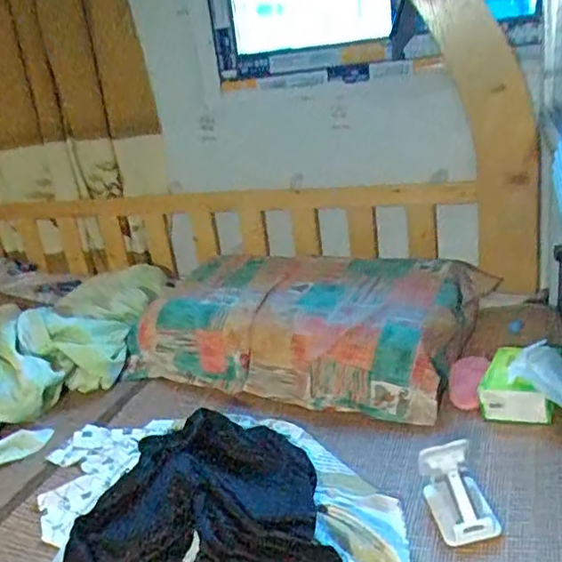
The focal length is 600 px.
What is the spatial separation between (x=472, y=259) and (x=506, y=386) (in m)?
0.704

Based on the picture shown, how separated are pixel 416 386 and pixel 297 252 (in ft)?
1.442

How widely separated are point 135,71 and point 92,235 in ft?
1.397

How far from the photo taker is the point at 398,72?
3.519 ft

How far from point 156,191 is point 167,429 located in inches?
28.26

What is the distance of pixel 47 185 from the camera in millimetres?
1488

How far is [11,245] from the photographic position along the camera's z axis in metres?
1.585

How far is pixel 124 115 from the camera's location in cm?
138.3

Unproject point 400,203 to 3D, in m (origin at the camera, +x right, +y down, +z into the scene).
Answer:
(0.247, -0.161, 1.234)

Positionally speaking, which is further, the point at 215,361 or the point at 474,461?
the point at 215,361

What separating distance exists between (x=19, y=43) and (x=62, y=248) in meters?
0.493

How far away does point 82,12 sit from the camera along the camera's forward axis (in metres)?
1.267

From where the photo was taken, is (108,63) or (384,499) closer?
(384,499)

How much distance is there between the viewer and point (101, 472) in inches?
34.52

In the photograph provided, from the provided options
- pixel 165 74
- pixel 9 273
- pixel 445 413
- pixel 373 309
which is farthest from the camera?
pixel 9 273

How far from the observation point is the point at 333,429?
0.929m

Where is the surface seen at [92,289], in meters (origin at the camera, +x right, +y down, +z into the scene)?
(-0.419, 0.019, 1.326)

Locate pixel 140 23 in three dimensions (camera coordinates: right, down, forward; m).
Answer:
(-0.308, -0.565, 1.312)

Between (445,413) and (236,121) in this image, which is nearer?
(445,413)

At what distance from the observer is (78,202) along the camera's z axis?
147.6cm

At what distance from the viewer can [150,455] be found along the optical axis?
78.0 cm

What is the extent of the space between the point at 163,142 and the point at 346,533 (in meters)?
1.020

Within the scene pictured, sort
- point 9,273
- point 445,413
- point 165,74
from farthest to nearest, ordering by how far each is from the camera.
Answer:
point 9,273
point 165,74
point 445,413
